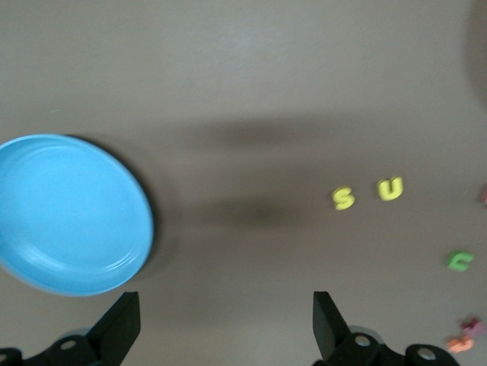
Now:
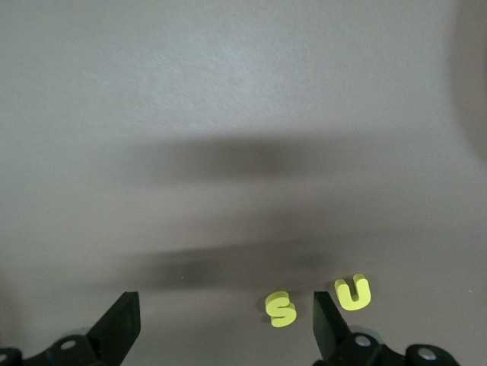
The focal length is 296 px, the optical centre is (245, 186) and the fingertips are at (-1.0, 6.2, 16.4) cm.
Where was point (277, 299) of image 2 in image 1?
[340, 190]
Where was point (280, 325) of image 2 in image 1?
[342, 208]
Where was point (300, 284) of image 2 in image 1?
[356, 182]
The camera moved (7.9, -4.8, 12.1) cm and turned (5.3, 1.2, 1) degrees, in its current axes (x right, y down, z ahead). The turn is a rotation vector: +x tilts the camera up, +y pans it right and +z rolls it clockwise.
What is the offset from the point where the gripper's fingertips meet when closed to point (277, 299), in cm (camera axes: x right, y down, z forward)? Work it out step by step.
Same point in image 1: (340, 190)
Lens distortion: small
Without the rotation = (340, 190) rotated by (-5.3, -1.2, -1) degrees = (334, 216)
Disparity in y = 216 - 299 = -83 px
Pixels from centre = 216 - 186 = 30 px
Depth = (focal length * move down - pixels from centre * move ahead) / disparity = (296 * (-4.8) - 30 * 12.1) / (-83) = (-1420.8 - 363) / (-83) = -1783.8 / (-83) = 21.5 cm
Right of the camera = (x - centre x) * depth / focal length = (277 - 245) * 21.5 / 296 = 2.3 cm
Down from the camera = (y - centre y) * depth / focal length = (299 - 186) * 21.5 / 296 = 8.2 cm
Offset = (right, down, depth) - fingertips = (2.3, 8.2, 21.5) - (-1.0, 6.2, 16.4) = (3.3, 2.0, 5.1) cm
Would closing now pinch that exact spot? no
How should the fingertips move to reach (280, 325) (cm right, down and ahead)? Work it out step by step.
Same point in image 1: (342, 208)
Lens distortion: small
Without the rotation = (342, 208) rotated by (-5.3, -1.2, -1) degrees = (337, 234)
Disparity in y = 234 - 325 = -91 px
Pixels from centre = 234 - 186 = 48 px
Depth = (focal length * move down - pixels from centre * move ahead) / disparity = (296 * (-4.8) - 48 * 12.1) / (-91) = (-1420.8 - 580.8) / (-91) = -2001.6 / (-91) = 22.0 cm
Right of the camera = (x - centre x) * depth / focal length = (280 - 245) * 22.0 / 296 = 2.6 cm
Down from the camera = (y - centre y) * depth / focal length = (325 - 186) * 22.0 / 296 = 10.3 cm
Offset = (right, down, depth) - fingertips = (2.6, 10.3, 22.0) - (-1.0, 6.2, 16.4) = (3.6, 4.1, 5.6) cm
Would closing now pinch that exact spot? no
